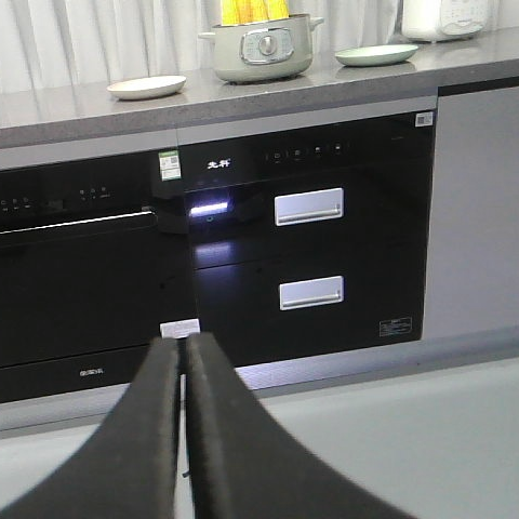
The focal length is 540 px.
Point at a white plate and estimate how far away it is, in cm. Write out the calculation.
Position in the image: (162, 89)
Endpoints: (111, 93), (184, 82)
Apparent span = √((184 − 111)² + (93 − 82)²) = 74 px
True span ≈ 17.1 cm
Depth = focal length × true span / apparent span = 540 × 17.1 / 74 = 124.8 cm
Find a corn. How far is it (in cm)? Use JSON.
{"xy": [227, 18], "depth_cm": 132.7}
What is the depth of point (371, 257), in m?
1.349
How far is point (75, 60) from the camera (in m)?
1.699
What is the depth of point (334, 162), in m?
1.240
